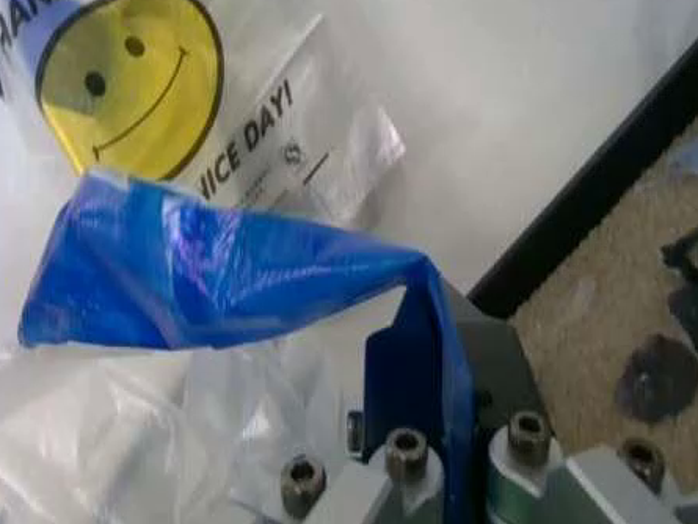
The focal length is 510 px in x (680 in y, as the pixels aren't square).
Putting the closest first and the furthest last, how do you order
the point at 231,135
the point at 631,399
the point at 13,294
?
the point at 631,399 → the point at 231,135 → the point at 13,294

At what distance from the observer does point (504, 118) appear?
0.500 meters

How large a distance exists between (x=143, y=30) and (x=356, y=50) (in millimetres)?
180

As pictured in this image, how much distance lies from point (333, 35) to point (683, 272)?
336 millimetres

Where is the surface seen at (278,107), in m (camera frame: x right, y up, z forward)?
(-0.061, 0.102, 0.460)

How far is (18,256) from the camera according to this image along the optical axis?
0.528 m

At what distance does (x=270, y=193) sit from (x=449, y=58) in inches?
7.55

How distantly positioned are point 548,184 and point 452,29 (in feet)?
0.516

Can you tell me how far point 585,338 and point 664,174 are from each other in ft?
0.498

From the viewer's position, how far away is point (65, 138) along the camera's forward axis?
40.9 centimetres

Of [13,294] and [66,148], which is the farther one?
[13,294]

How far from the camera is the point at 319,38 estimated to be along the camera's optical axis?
45.4 cm

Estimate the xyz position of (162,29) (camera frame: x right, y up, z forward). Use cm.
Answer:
(-15.3, 14.4, 43.7)

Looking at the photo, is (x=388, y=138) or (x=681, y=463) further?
(x=388, y=138)

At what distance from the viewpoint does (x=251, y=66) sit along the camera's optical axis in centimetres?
45.3

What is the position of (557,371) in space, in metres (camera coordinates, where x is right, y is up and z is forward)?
(0.198, -0.077, 0.466)

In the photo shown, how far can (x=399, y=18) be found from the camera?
471mm

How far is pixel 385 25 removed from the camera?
0.473 meters

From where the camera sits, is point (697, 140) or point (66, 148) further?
point (697, 140)

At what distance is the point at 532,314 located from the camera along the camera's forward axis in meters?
0.533

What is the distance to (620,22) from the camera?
0.476 metres

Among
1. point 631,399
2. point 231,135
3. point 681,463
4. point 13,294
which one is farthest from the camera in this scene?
point 13,294

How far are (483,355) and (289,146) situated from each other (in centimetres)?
37.3
